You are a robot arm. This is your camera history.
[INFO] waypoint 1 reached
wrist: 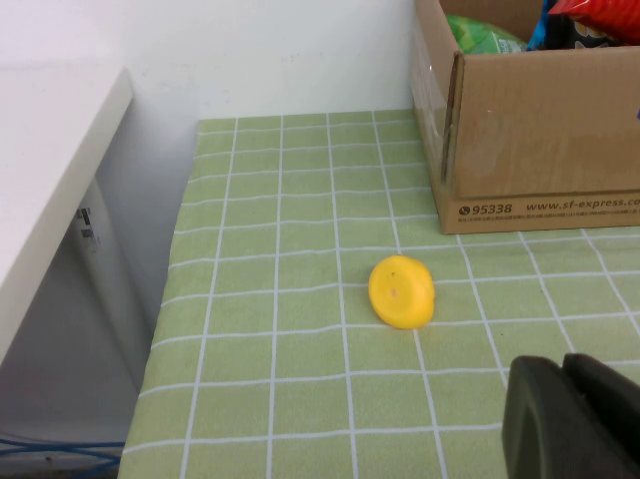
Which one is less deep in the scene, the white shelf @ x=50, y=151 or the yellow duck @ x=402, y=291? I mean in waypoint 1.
the yellow duck

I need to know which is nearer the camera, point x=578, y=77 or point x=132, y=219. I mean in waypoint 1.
point x=578, y=77

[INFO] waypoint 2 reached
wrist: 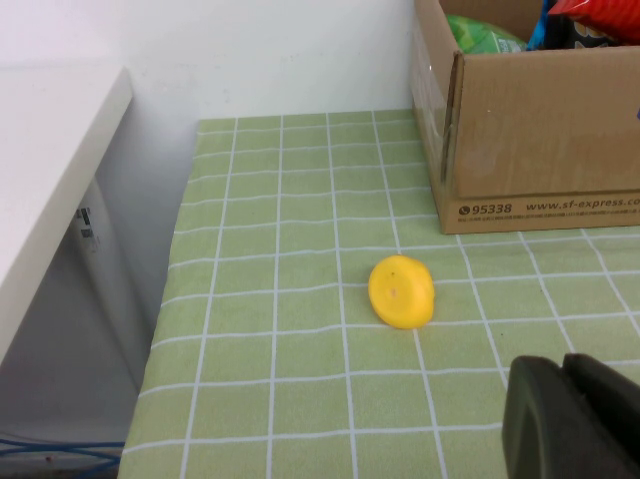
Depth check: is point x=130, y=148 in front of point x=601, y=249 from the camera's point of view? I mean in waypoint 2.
no

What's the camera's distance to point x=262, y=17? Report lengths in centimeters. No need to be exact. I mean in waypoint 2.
around 53 centimetres

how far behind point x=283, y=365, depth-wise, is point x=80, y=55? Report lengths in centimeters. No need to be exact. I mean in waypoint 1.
around 19 centimetres

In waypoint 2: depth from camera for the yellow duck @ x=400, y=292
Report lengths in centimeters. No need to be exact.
around 37 centimetres

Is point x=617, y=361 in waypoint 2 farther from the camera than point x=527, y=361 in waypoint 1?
yes

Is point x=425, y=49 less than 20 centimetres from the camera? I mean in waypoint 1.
no

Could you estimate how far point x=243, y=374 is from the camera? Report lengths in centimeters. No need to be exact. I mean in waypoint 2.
around 36 centimetres

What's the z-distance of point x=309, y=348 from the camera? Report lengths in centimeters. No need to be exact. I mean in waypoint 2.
around 37 centimetres

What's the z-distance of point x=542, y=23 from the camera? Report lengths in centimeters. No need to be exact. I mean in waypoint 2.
around 43 centimetres

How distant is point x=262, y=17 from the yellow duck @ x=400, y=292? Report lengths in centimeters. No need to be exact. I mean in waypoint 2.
around 30 centimetres

